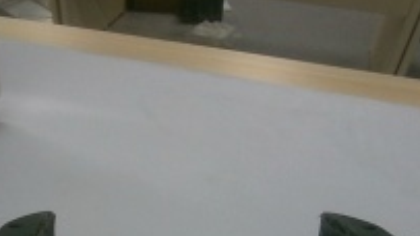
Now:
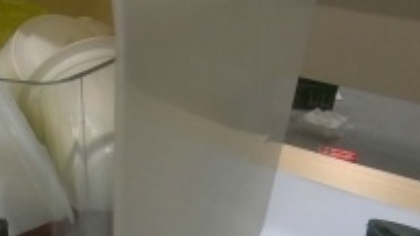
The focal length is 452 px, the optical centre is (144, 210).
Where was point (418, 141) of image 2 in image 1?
[303, 42]
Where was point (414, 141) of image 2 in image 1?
[299, 43]
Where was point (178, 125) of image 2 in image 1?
out of view
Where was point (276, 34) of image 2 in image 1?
out of view
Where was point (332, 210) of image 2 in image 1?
[102, 75]
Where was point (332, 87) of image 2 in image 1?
out of view
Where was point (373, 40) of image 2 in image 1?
out of view
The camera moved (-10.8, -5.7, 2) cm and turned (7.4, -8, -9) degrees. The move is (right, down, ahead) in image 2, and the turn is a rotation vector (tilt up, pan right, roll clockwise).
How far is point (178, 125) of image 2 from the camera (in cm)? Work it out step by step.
Match in image 1: out of view, so can't triangulate
Estimated depth ~ 11.5 cm
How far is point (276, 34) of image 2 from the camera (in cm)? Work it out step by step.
Match in image 1: out of view, so can't triangulate
Estimated depth ~ 16.1 cm
